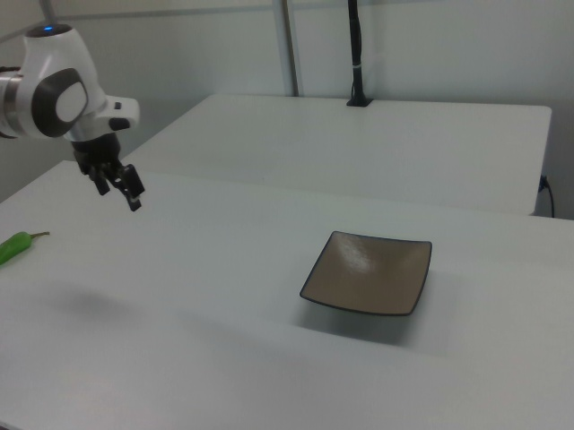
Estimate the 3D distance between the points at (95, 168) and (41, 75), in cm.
24.3
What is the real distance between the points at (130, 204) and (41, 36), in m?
0.332
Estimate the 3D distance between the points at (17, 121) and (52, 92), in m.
0.065
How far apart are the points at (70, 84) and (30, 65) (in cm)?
5.9
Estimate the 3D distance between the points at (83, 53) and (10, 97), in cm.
13.6
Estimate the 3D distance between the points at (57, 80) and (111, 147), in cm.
18.0
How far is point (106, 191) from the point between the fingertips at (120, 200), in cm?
4.4
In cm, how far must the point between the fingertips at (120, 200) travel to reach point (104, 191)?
4.4
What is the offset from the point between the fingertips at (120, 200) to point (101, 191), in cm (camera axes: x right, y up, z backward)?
-4.0, 1.8, -1.1
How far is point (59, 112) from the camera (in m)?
0.780
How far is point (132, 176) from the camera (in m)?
0.962
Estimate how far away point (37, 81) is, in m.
0.764
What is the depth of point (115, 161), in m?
0.960
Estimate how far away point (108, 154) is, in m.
0.944
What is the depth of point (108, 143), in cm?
93.7
